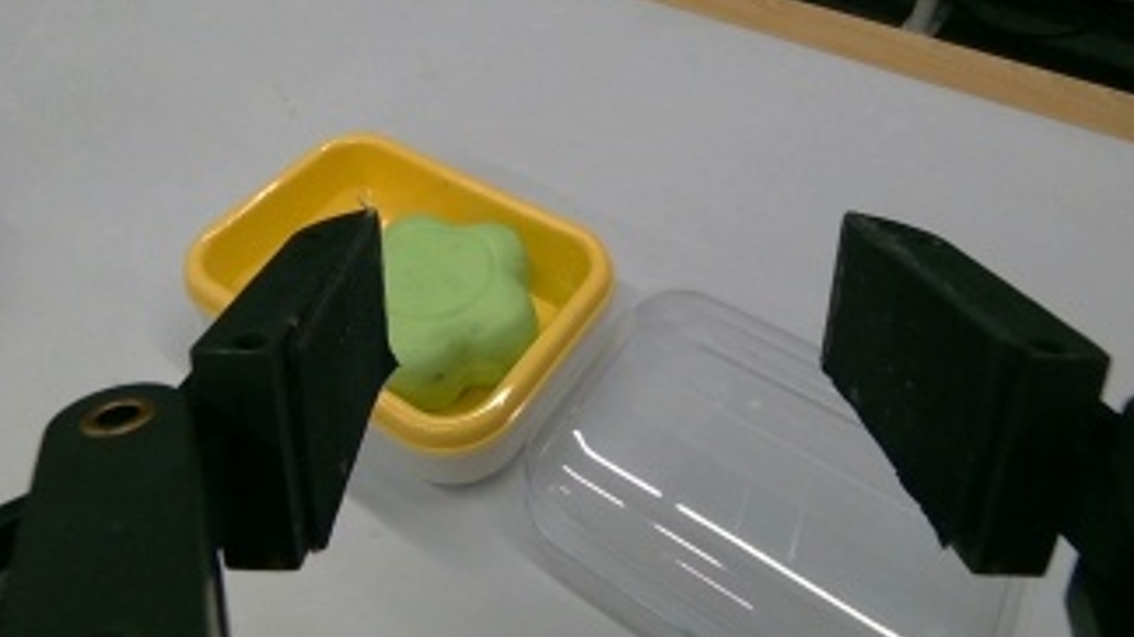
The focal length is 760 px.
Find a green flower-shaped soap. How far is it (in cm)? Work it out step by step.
Position in the image: (463, 316)
Endpoints: (457, 230), (465, 387)
Apparent span = √((465 - 457)² + (387 - 230)²) = 157 px
Real span ≈ 5.0 cm
Depth = focal length · real span / apparent span = 760 · 5.0 / 157 = 24.2 cm
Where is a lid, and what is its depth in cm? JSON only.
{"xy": [729, 523], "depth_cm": 22.3}
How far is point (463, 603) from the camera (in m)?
0.21
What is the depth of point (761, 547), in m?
0.22
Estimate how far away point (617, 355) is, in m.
0.26
